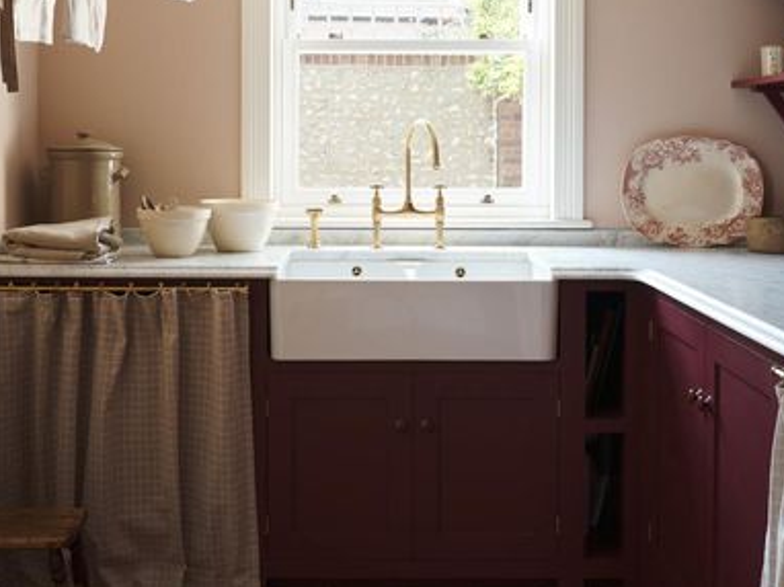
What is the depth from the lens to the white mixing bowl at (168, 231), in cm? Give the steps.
Opposite edges: (137, 218), (209, 218)
Physical size parallel to the image plane ≈ 21.4 cm
Apparent size = 209 - 137 = 72 px
Focal length ≈ 1100 px
Depth = focal length × physical size / apparent size = 1100 × 21.4 / 72 = 326.9 cm
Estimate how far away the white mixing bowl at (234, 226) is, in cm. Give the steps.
Opposite edges: (208, 226), (274, 226)
Physical size parallel to the image plane ≈ 20.4 cm
Apparent size = 274 - 208 = 66 px
Depth = focal length × physical size / apparent size = 1100 × 20.4 / 66 = 340.0 cm
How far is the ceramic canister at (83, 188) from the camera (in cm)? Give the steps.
Opposite edges: (86, 135), (86, 219)
Physical size parallel to the image plane ≈ 26.6 cm
Apparent size = 219 - 135 = 84 px
Depth = focal length × physical size / apparent size = 1100 × 26.6 / 84 = 348.3 cm
